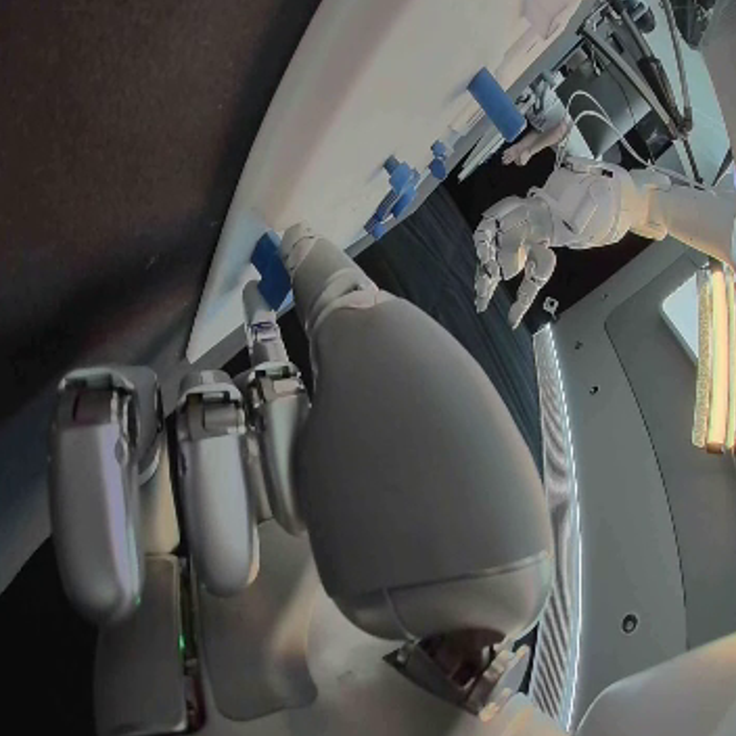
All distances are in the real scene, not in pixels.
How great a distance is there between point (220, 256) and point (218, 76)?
0.062m

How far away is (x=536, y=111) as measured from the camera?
4.075 ft

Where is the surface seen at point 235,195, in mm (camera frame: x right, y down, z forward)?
(-44, -47, 81)

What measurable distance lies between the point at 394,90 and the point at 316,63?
0.041 meters

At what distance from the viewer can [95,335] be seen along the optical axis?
0.065 metres

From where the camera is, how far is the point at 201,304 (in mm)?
118

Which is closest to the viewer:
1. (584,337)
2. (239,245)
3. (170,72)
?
(170,72)

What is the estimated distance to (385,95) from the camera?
0.079m

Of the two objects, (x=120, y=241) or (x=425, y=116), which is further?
(x=425, y=116)

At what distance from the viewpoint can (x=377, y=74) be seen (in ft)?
0.213

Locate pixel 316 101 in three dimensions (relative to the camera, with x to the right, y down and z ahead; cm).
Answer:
(-1.3, -5.8, 6.2)

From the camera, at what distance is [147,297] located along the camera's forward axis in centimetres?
8.0

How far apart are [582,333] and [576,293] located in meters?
0.435

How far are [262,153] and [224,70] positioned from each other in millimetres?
29

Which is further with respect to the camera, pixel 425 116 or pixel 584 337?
pixel 584 337

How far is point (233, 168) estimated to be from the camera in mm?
71

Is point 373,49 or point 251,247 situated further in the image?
point 251,247

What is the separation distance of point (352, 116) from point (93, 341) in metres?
0.108

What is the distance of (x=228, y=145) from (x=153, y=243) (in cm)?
3.3

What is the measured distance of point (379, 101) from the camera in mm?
81

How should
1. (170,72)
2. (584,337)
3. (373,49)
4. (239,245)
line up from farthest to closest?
(584,337), (239,245), (373,49), (170,72)

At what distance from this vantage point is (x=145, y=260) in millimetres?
66

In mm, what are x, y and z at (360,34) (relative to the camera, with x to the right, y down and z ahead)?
(0, -64, 49)
